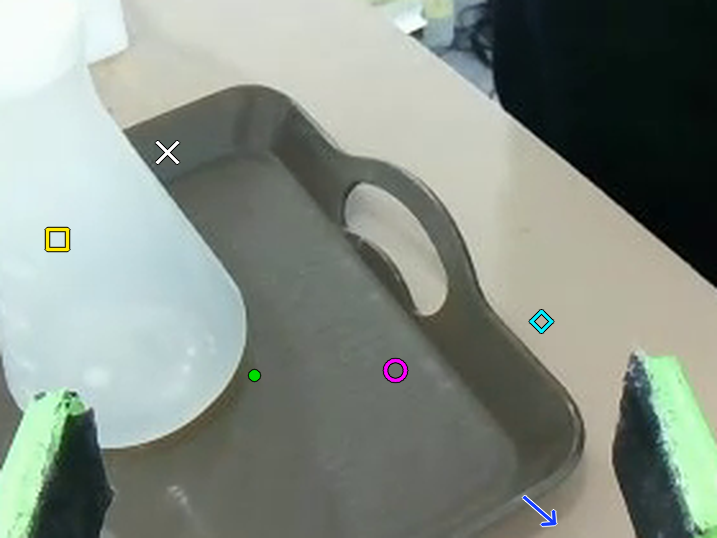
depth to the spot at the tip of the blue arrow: 32.3 cm
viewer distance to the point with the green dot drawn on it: 38.3 cm
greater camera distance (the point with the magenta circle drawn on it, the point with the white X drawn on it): the point with the white X drawn on it
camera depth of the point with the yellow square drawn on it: 30.2 cm
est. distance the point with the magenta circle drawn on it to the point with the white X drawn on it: 17.9 cm
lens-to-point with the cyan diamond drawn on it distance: 38.6 cm
